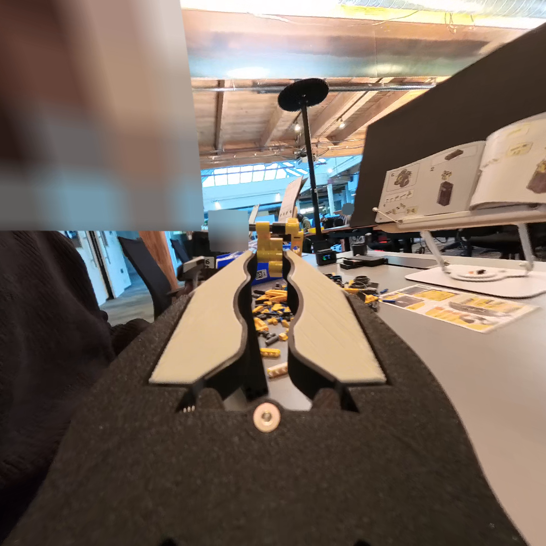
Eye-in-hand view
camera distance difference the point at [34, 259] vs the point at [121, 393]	19.6 centimeters
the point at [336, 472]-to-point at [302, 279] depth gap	6.1 centimeters
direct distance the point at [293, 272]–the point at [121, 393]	7.8 centimeters
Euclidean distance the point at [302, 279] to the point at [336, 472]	7.0 centimeters
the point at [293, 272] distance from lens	11.1 centimeters
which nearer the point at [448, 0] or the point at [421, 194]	the point at [421, 194]
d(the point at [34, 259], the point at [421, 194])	61.9 centimeters
